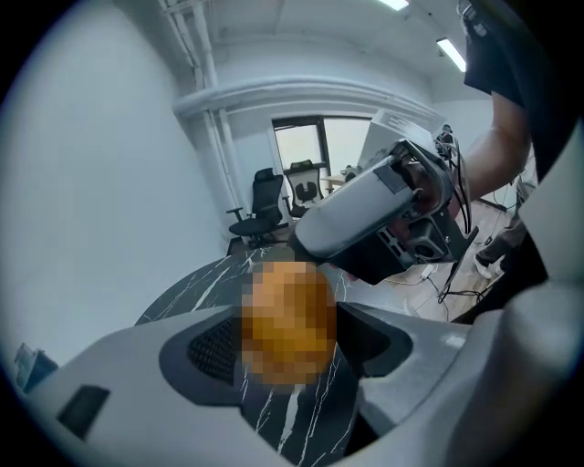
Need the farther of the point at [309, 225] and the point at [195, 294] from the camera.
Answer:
point at [195, 294]
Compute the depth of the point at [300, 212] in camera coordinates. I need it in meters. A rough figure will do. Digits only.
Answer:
1.7
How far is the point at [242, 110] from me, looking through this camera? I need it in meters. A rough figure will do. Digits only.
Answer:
1.5
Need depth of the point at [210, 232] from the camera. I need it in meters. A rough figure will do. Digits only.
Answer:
1.5
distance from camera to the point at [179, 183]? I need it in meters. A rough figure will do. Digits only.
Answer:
1.0
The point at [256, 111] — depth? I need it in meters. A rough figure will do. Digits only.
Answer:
1.6
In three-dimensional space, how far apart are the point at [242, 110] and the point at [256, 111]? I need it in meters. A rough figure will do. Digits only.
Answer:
0.2
